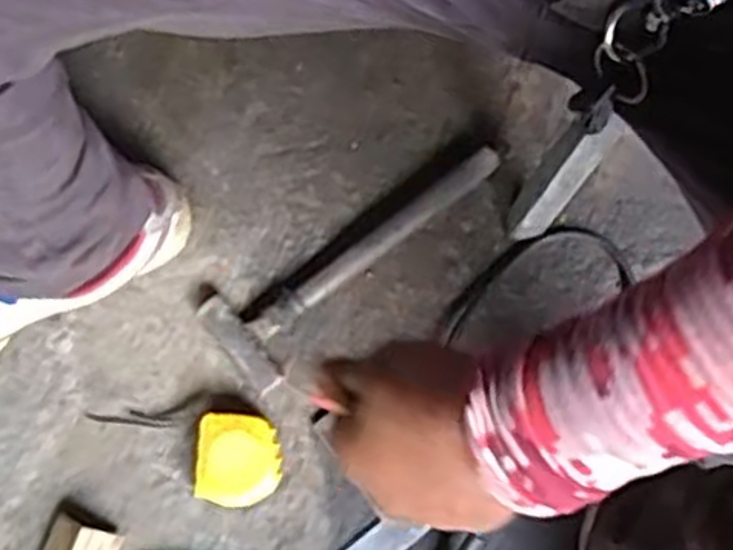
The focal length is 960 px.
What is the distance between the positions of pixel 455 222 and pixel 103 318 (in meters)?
0.286

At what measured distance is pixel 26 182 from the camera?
517 millimetres

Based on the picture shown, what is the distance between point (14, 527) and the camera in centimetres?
74.5

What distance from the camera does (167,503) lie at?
29.06 inches

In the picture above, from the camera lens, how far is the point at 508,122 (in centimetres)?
78.0

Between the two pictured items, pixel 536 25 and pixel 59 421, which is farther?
pixel 59 421

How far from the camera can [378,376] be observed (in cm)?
40.3

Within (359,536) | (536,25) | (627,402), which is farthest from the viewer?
(359,536)

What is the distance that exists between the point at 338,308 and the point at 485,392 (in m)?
0.423

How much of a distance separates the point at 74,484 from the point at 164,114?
0.968 feet

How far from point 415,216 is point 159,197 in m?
0.194

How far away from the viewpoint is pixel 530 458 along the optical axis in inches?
13.17

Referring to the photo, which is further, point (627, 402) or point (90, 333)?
point (90, 333)

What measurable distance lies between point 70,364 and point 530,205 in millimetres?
377

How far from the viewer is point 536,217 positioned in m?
0.749

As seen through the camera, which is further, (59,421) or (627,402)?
(59,421)

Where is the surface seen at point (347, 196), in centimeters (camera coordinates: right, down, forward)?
(-1.5, -6.3, 77.2)

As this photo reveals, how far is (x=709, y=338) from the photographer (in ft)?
0.944

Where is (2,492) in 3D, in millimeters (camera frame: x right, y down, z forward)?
(-274, 163, 747)

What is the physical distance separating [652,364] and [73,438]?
55.5 cm

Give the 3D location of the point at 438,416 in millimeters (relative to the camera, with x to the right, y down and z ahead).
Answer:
(27, 53, 360)

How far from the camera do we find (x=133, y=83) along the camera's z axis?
78.3cm

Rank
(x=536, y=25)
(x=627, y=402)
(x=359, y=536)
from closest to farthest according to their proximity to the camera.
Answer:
1. (x=627, y=402)
2. (x=536, y=25)
3. (x=359, y=536)
